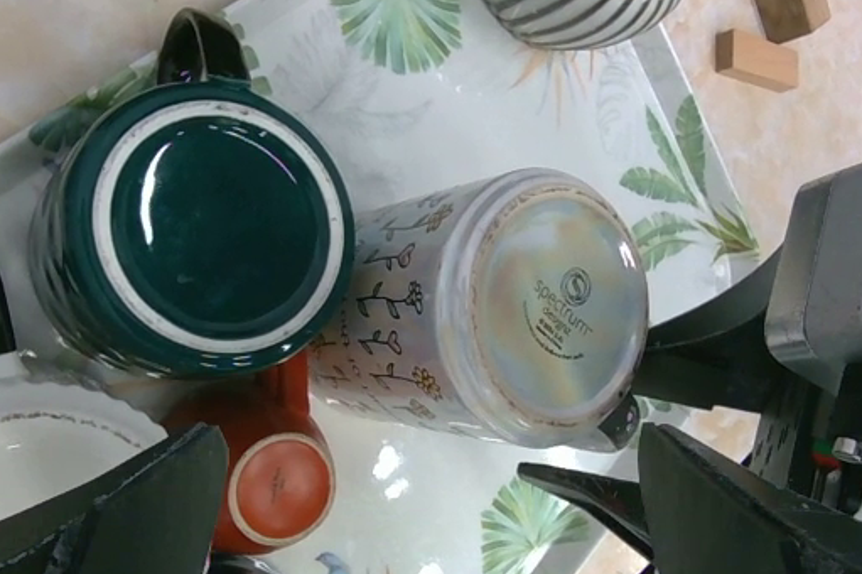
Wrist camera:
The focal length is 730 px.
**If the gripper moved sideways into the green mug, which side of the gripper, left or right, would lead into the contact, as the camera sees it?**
Left.

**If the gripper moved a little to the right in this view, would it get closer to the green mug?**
No.

